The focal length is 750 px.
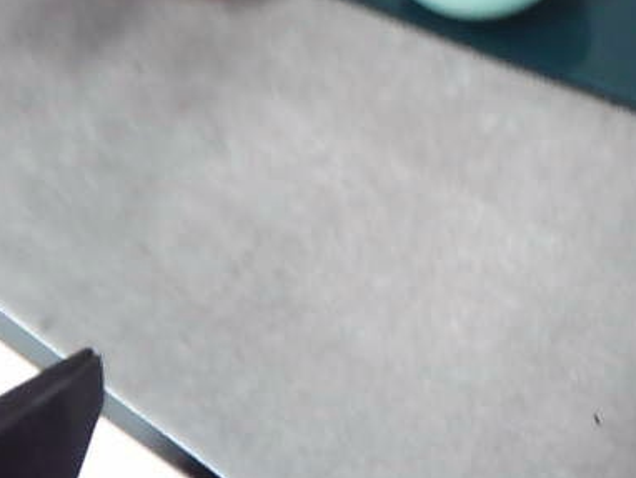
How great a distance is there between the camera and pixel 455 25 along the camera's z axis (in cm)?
41.0

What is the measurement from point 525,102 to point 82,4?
11.50 inches

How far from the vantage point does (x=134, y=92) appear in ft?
1.48

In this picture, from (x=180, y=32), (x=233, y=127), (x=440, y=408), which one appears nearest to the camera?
(x=440, y=408)

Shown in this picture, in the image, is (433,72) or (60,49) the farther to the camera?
(60,49)

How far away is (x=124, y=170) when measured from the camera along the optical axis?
429mm

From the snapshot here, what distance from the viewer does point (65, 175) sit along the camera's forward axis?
43.8 centimetres

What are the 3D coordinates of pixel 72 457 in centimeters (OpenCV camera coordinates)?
(-3.6, 3.2, 11.8)

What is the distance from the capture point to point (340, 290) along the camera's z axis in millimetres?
368

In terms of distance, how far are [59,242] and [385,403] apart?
0.20m

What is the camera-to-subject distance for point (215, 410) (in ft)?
1.18

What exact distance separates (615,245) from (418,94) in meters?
0.13

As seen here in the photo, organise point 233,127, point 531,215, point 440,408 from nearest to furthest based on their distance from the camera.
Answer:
point 440,408 → point 531,215 → point 233,127

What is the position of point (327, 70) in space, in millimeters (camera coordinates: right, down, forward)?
(5, -96, 424)

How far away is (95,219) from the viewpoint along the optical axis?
16.57 inches

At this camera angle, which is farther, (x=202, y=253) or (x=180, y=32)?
(x=180, y=32)

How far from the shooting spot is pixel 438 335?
1.140ft

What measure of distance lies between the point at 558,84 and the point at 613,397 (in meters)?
0.16

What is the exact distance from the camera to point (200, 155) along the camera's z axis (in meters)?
0.42

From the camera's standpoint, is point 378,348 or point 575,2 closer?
point 378,348

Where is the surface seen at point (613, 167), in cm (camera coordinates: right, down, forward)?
(14.5, -3.5, 35.8)

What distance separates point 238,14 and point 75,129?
0.12 metres

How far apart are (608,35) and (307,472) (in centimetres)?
26.6
